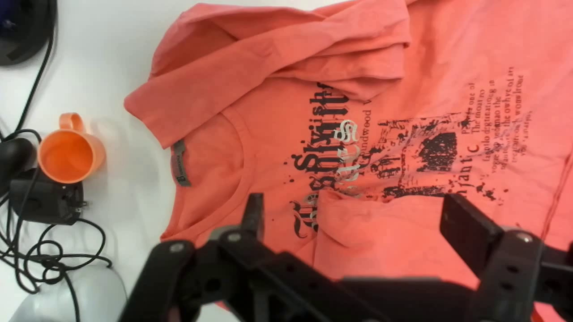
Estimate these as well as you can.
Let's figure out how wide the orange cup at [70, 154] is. It's about 6.1 cm across.
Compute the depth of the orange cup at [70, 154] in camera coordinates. Roughly 39.0 cm.
